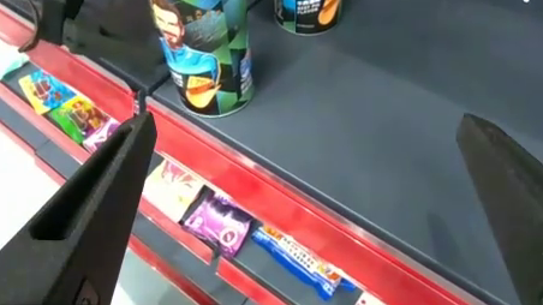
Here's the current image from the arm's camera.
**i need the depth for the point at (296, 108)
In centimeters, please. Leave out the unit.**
32.7

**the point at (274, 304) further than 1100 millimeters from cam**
no

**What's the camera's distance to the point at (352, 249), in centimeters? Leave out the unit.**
27.0

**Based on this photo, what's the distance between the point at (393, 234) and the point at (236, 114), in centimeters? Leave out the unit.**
15.2

